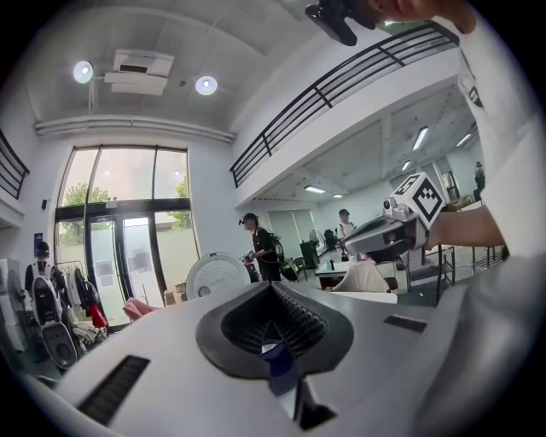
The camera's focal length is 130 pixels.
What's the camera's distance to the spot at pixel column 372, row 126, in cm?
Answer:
169.4 cm.
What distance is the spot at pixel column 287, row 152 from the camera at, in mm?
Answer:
2234 mm.
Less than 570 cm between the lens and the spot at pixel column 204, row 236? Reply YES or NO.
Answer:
YES.
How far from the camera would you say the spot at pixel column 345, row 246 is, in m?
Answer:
0.209 m.
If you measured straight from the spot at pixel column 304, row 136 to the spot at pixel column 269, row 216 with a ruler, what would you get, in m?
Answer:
2.829 m.
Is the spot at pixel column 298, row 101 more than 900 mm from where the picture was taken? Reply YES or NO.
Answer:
YES.
